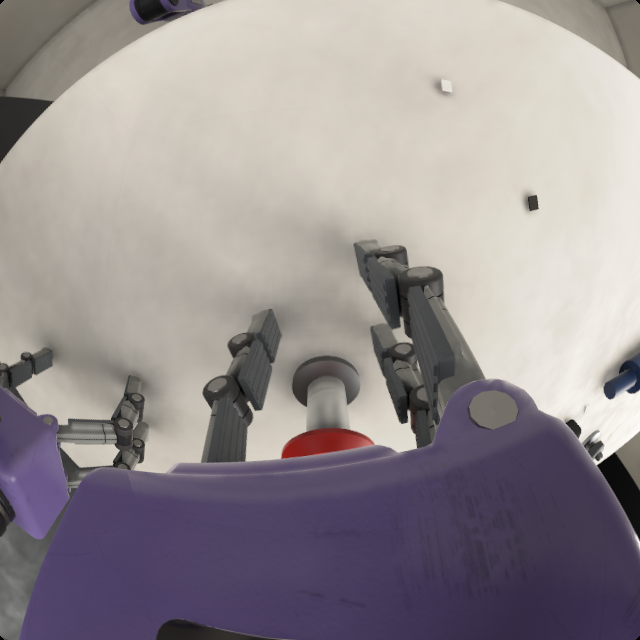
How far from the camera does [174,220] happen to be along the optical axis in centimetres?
14.7

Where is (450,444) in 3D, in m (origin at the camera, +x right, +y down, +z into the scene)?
(0.017, 0.016, 0.029)

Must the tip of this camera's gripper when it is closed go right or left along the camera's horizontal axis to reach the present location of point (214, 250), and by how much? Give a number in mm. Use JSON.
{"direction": "left", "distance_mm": 67}

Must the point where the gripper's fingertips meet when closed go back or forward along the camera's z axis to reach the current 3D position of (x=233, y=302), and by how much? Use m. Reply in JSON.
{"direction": "forward", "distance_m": 0.027}

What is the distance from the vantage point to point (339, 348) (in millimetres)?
192

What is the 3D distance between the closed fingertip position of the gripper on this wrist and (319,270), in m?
0.039

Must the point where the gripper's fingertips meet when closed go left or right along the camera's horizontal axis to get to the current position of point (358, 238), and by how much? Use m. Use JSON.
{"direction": "right", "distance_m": 0.022}

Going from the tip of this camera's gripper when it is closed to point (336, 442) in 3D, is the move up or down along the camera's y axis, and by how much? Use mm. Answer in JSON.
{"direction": "down", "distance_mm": 58}

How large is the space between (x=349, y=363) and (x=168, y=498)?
0.569 ft

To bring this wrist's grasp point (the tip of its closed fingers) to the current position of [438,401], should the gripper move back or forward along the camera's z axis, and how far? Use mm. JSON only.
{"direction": "back", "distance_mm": 97}

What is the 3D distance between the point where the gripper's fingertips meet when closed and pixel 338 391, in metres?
0.057

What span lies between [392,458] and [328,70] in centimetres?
17.7

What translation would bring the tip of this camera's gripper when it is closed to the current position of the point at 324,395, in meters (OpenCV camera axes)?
(0.002, 0.046, 0.027)

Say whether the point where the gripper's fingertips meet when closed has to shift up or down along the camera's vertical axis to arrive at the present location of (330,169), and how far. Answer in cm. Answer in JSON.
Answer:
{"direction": "up", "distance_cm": 8.9}

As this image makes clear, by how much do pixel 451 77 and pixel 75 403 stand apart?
482 mm

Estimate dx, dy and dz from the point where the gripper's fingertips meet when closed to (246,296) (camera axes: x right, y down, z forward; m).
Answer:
(-0.049, -0.020, 0.025)

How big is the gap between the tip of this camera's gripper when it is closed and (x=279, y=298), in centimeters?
4.2

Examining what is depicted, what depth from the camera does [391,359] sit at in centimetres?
13.9

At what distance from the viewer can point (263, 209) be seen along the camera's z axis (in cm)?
14.7

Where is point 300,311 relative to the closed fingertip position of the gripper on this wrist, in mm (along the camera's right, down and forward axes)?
(-13, -10, 31)
